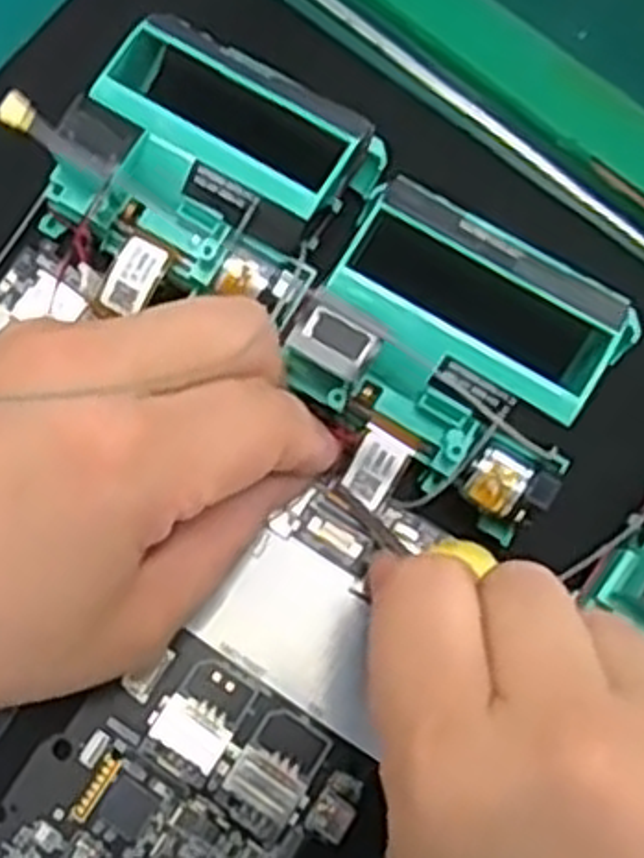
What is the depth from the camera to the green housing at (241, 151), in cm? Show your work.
Opposite edges: (102, 68), (359, 207)
True size across the view ≈ 7.0 cm
Size in the image = sqrt((359 - 102)^2 + (207 - 68)^2) = 292 px
Focal length ≈ 1120 px
Distance from the camera = focal length * true size / size in the image = 1120 * 7.0 / 292 = 26.8 cm
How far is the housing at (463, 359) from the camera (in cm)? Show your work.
Opposite edges: (301, 309), (568, 461)
True size across the view ≈ 7.0 cm
Size in the image = sqrt((568 - 301)^2 + (461 - 309)^2) = 307 px
Distance from the camera = focal length * true size / size in the image = 1120 * 7.0 / 307 = 25.5 cm
